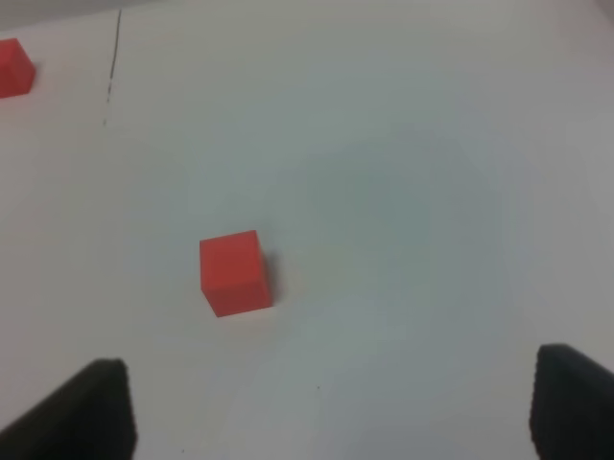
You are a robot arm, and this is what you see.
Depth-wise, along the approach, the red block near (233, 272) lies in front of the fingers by 235 mm.
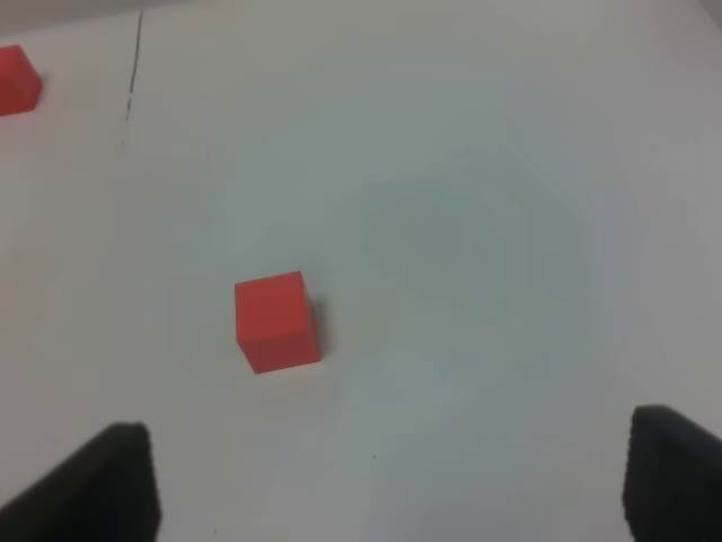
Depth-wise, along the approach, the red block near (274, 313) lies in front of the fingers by 240 mm.
